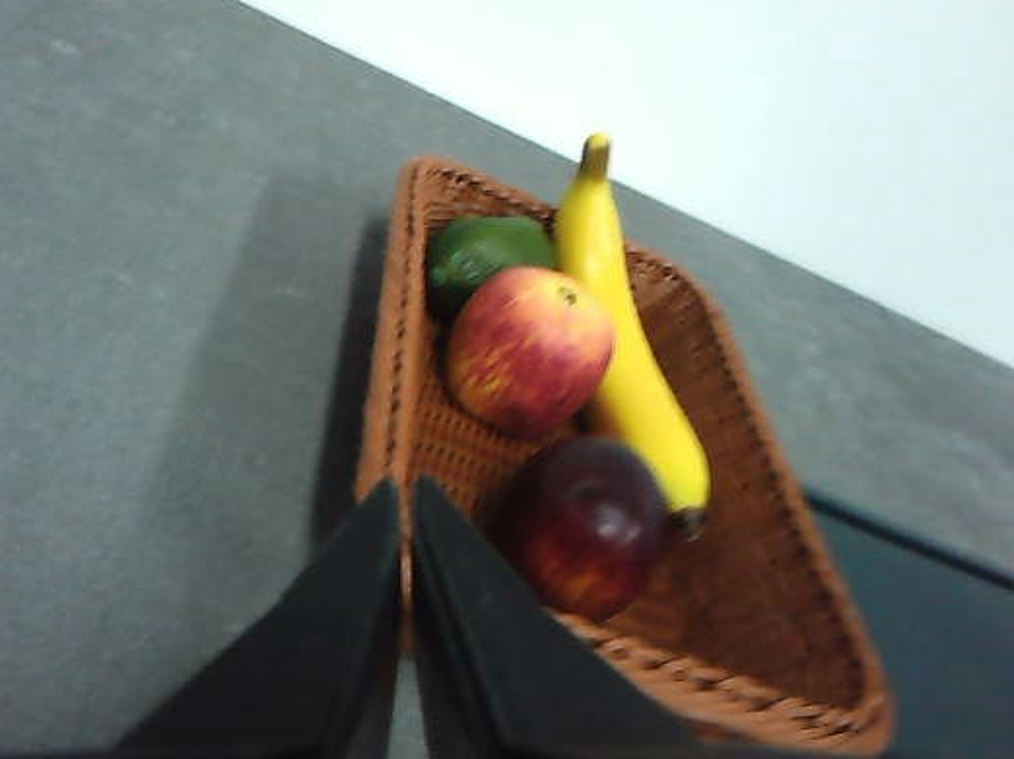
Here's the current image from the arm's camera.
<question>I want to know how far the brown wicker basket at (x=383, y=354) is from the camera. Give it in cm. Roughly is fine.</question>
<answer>32 cm</answer>
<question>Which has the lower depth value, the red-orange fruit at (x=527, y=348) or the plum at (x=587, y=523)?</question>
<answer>The plum</answer>
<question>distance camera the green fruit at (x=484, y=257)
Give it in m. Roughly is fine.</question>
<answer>0.42 m</answer>
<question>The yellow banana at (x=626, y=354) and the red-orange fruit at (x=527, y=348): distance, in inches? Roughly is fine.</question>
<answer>3 in</answer>
